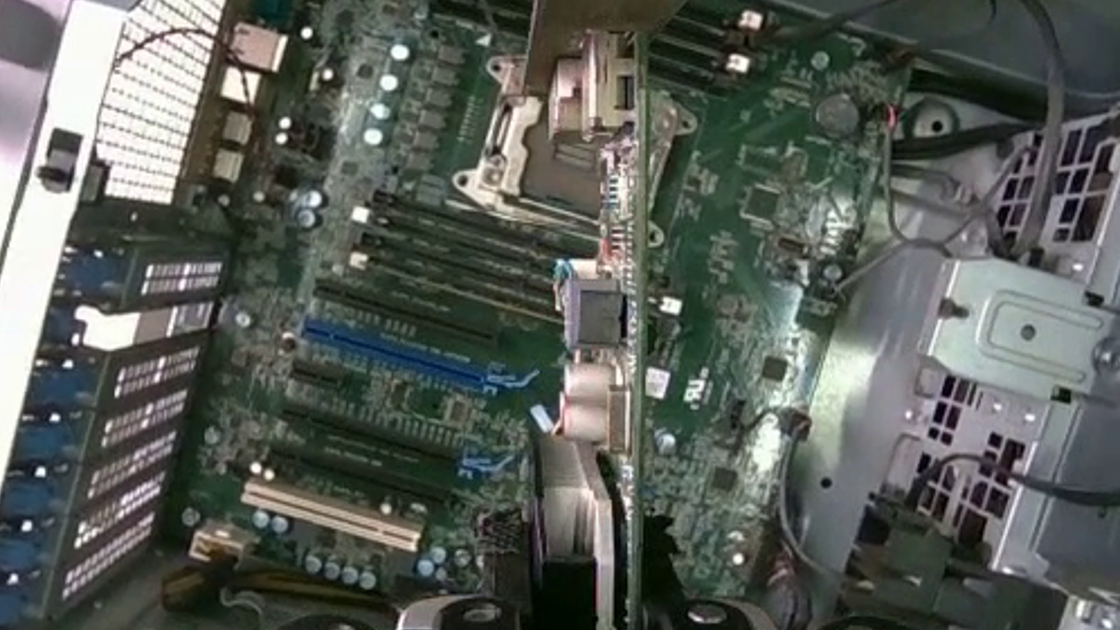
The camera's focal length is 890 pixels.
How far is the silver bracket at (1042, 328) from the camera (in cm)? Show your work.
Actual size ≈ 4.8 cm
Endpoints: (1024, 395), (1058, 276)
Apparent size = √((1058 − 1024)² + (395 − 276)²) = 124 px
Distance from the camera = focal length × actual size / apparent size = 890 × 4.8 / 124 = 34.5 cm
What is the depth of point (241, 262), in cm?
42.2
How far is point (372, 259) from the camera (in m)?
0.418
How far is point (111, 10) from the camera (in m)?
0.270
